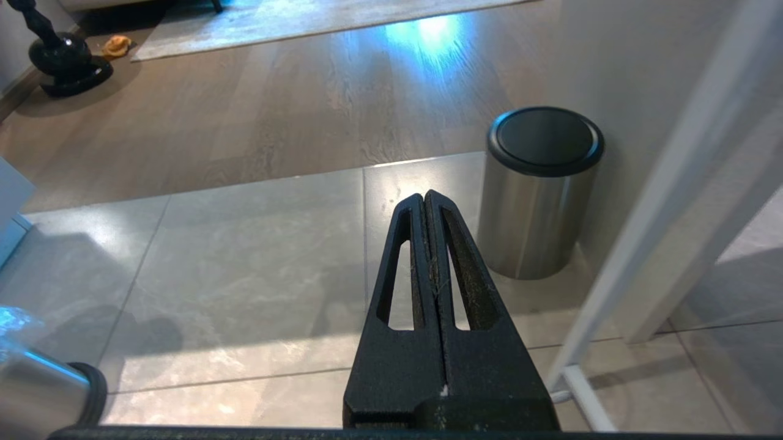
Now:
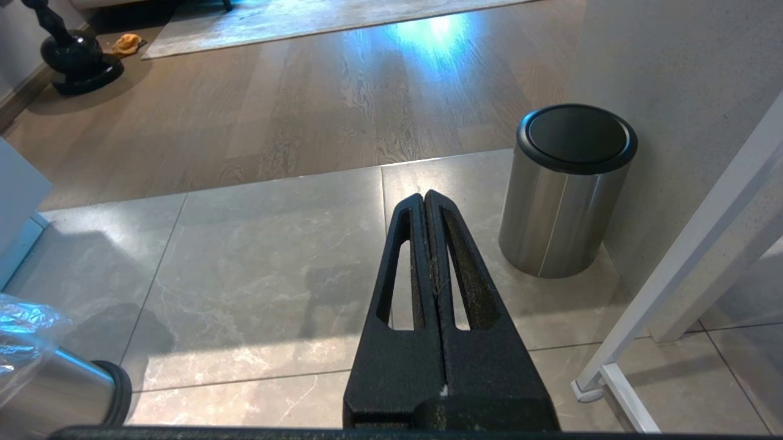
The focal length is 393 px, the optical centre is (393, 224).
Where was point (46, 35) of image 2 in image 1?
[34, 38]
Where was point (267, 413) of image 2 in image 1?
[240, 414]
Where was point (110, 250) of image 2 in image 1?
[92, 252]
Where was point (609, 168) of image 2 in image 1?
[576, 170]
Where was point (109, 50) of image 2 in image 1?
[99, 52]
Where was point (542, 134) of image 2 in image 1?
[512, 137]
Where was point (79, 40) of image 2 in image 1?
[68, 43]
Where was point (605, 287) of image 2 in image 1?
[579, 288]
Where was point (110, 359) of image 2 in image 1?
[87, 360]
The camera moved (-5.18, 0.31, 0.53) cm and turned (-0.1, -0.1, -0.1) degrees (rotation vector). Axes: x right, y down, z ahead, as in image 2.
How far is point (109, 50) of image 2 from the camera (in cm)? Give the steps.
Same point in image 1: (99, 52)
Lens distortion: small
Without the rotation = (99, 52) rotated by (0.1, 0.1, 0.1) degrees = (100, 51)
Disparity in x = 100 - 109 = -9 px, too small to triangulate
Depth: about 195.1 cm
